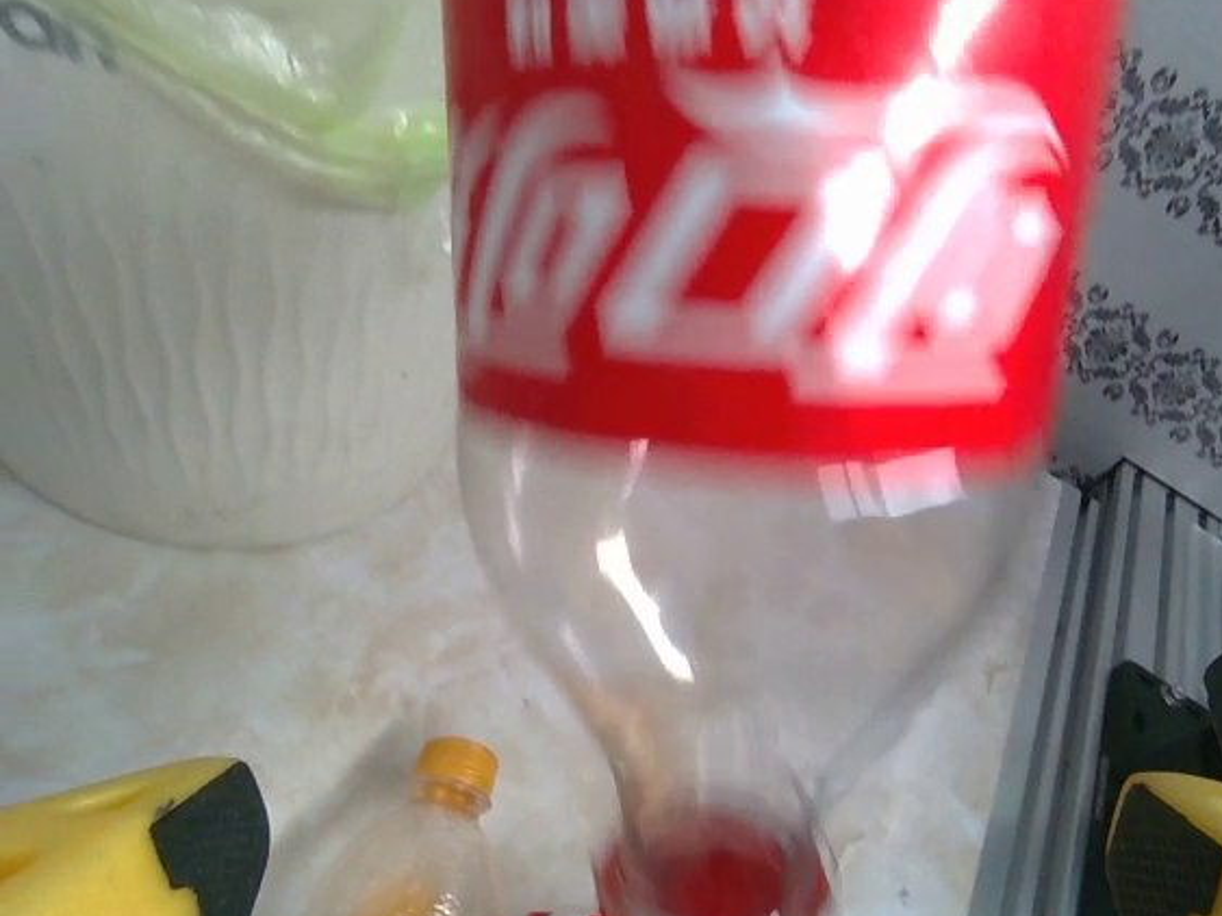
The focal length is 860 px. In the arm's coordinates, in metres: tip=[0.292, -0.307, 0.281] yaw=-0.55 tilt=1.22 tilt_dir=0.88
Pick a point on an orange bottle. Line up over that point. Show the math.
Orange bottle: at (424, 882)
Where the gripper would land: below the picture
Offset right in the picture ≈ -0.010 m
Offset up in the picture ≈ 0.056 m
Picture right, in the arm's axes = (cos(yaw), sin(yaw)) = (cos(-0.55), sin(-0.55)) = (0.853, -0.523)
Picture up, in the arm's axes = (-sin(yaw), cos(yaw)) = (0.523, 0.853)
Move = offset right · picture right + offset up · picture up = -0.010 · (0.853, -0.523) + 0.056 · (0.523, 0.853) = (0.021, 0.053) m
Target = tip + move = (0.292, -0.307) + (0.021, 0.053) = (0.313, -0.254) m
Length of the move = √(0.021² + 0.053²) = 0.057 m
Lined up to begin with (within 0.02 m)? 0.057 ≥ 0.02, so no
